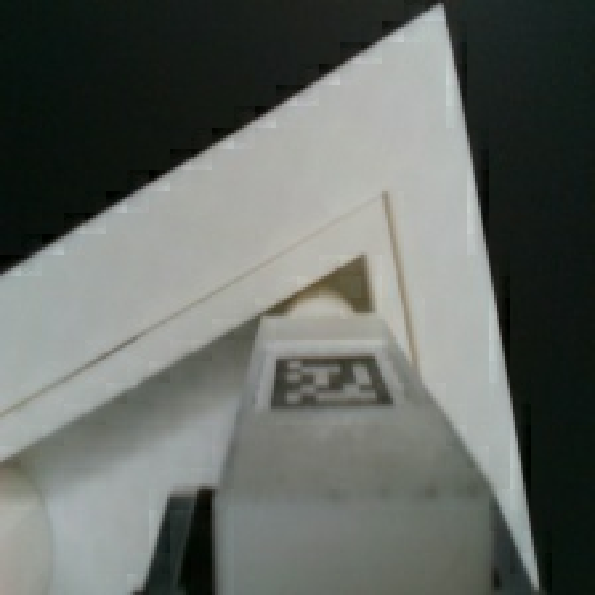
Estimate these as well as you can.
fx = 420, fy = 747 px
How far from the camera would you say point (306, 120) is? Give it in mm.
105 mm
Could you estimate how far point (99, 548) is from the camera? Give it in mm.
144 mm
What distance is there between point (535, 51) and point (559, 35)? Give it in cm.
0.7 cm
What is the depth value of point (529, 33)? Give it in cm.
12.6 cm
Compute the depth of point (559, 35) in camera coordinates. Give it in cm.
12.6 cm
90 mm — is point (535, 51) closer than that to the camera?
no
